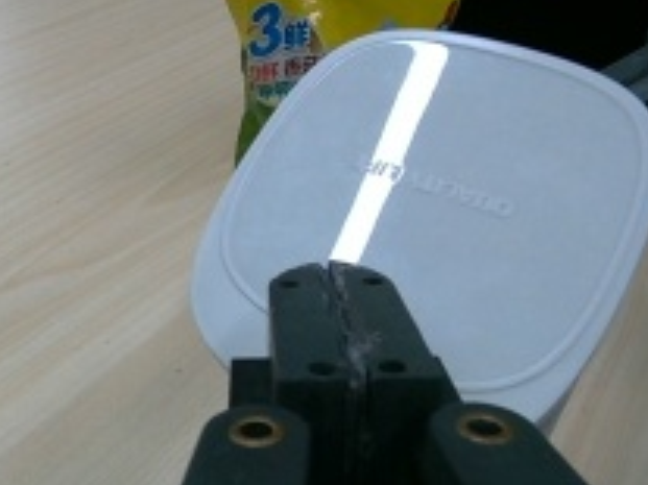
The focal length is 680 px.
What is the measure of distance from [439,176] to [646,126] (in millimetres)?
43

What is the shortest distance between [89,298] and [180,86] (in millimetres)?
206

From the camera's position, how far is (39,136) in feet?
1.250

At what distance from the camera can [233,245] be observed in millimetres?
139

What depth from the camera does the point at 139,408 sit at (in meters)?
0.241

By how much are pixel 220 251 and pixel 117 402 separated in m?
0.130

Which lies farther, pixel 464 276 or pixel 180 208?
pixel 180 208

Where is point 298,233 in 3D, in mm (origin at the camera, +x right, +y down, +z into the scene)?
(-5, -2, 139)

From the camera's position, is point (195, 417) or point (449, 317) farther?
point (195, 417)

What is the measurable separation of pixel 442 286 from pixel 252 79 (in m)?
0.199

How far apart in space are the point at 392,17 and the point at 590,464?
0.188m

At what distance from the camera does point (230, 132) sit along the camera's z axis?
40.2 centimetres

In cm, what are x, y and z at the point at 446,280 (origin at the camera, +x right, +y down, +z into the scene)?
(2.2, 0.7, 12.4)

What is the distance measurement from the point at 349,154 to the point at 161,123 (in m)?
0.276

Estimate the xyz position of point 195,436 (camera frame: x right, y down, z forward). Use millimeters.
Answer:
(-46, 68, 234)

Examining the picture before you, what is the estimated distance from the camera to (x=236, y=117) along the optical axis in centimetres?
41.9

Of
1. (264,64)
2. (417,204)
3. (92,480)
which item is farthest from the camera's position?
(264,64)

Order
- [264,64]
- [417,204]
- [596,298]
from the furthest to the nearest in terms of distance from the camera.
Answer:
[264,64]
[417,204]
[596,298]

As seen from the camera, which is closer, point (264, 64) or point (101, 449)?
point (101, 449)

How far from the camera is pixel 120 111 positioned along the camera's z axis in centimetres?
41.3

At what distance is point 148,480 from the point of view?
0.717 ft

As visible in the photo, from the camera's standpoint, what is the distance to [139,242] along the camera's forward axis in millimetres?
314

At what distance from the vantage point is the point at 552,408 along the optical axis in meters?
0.104
